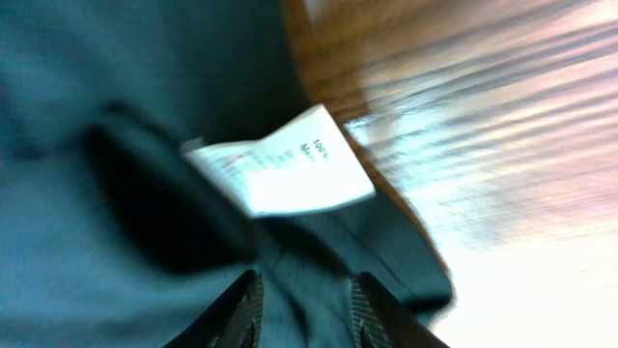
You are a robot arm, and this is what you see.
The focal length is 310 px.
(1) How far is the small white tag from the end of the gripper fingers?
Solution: 3.6 centimetres.
